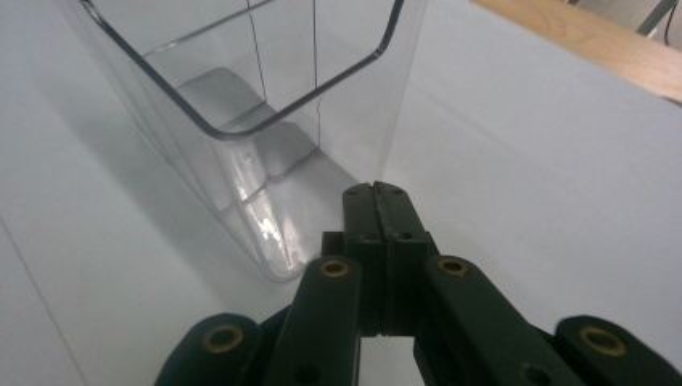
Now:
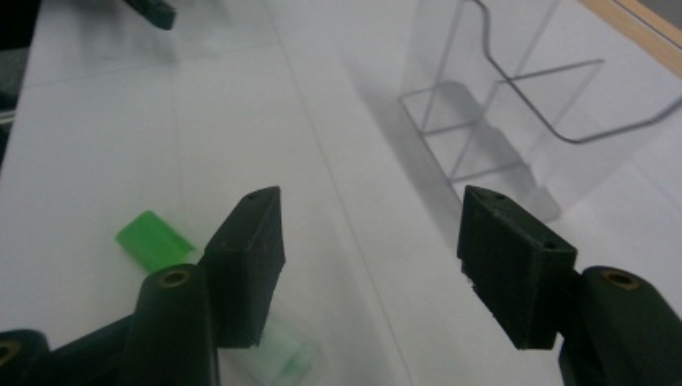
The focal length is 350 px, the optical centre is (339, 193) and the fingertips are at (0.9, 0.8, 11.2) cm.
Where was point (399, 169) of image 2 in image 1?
[143, 223]
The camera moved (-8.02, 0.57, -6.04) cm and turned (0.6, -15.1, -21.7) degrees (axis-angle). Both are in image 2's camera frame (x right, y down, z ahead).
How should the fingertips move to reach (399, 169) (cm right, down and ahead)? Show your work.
Match in image 1: (143, 223)
Lens distortion: small
With the camera's turn undone = (143, 223) rotated by (-0.6, 15.1, 21.7) degrees = (251, 173)
Shift in x = 251 − 399 = -148 px
Pixels from centre = 251 − 339 = -88 px
Depth = (focal length × move right − pixels from centre × move ahead) / shift = (350 × (-8.02) − (-88) × (-6.04)) / (-148) = (-2807 − 531.52) / (-148) = -3338.52 / (-148) = 22.6 cm
Right of the camera = (x − centre x) × depth / focal length = (399 − 339) × 22.6 / 350 = 3.9 cm
Down from the camera = (y − centre y) × depth / focal length = (169 − 193) × 22.6 / 350 = -1.5 cm
From the fingertips = (right, down, depth) − fingertips = (3.9, -1.5, 22.6) − (0.9, 0.8, 11.2) = (3.0, -2.3, 11.4) cm
Between the fingers? no
